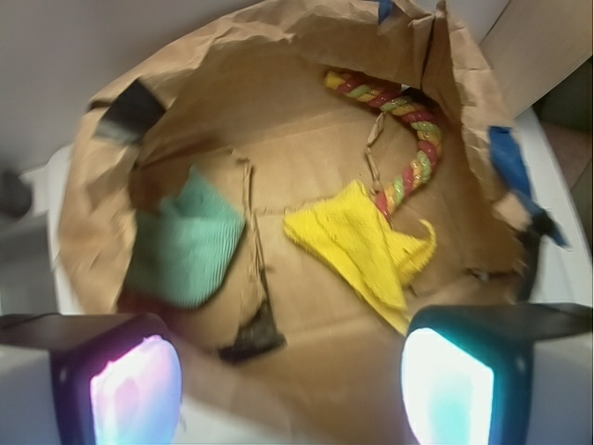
From the viewpoint of this shot, is the spot at pixel 179,127 under 0.6 m away?
Yes.
Next, the distance between the spot at pixel 366,362 and the spot at pixel 418,293. Tell me briefly.
0.065 m or so.
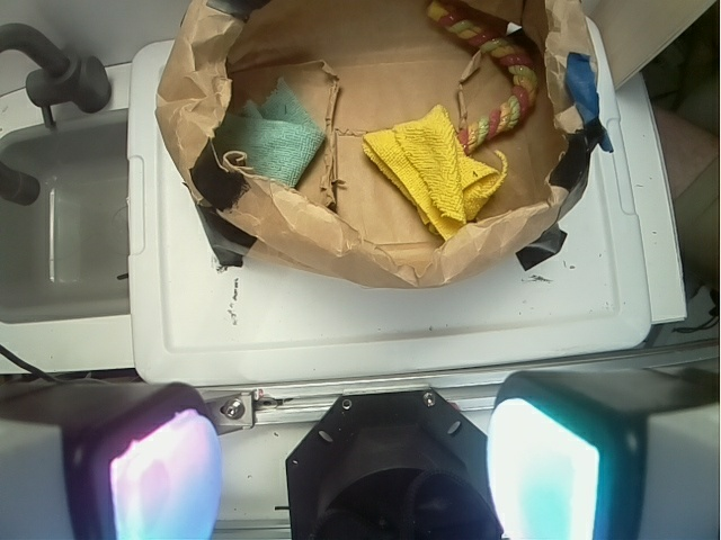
From the viewpoint of this shot, is the spot at pixel 161,217 under 0.2 m away?
No.
Next, the distance between the spot at pixel 364,42 and the spot at pixel 658,231. Tell me briefly.
0.288 m or so.
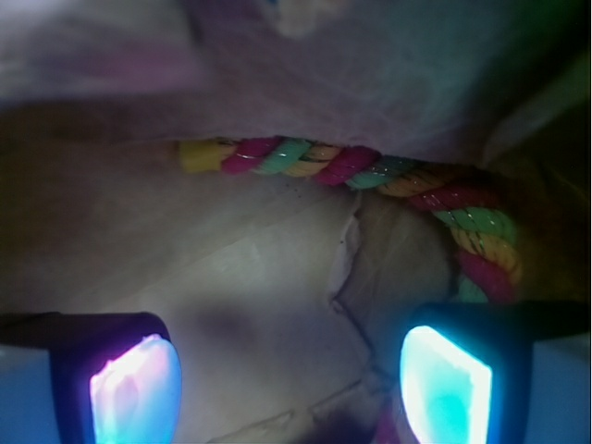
From the viewpoint of this shot, is the spot at pixel 155,261 under 0.059 m away?
No.
Next, the distance between the spot at pixel 263,335 and the spot at pixel 155,261. Tell me briefly.
0.047 m or so.
